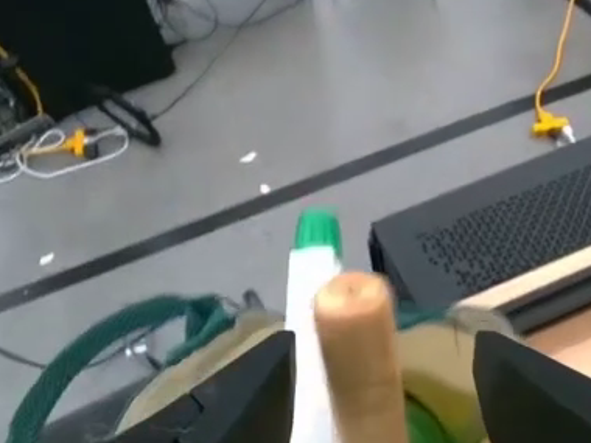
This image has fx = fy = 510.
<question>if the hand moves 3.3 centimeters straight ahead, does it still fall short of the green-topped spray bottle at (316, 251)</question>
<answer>Yes.</answer>
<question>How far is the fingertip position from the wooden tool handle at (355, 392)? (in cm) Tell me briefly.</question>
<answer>That's about 1.0 centimeters.</answer>
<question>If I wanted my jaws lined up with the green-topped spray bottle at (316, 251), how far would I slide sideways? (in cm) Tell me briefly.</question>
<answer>1.9 centimeters to the left.</answer>
